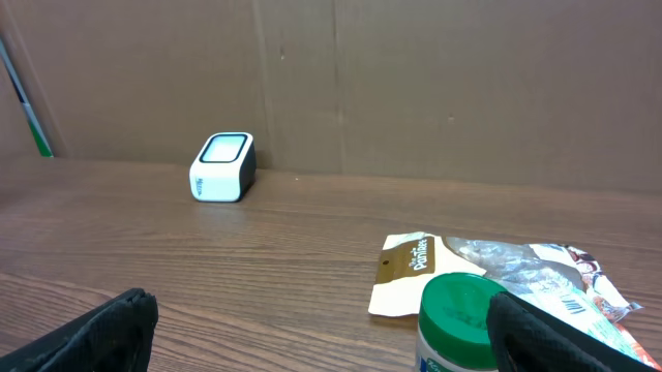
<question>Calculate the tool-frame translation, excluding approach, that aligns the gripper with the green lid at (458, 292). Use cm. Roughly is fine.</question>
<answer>It's 9 centimetres right and 10 centimetres down.</answer>
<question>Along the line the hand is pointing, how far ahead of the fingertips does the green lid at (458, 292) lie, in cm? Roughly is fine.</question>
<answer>Roughly 11 centimetres.</answer>
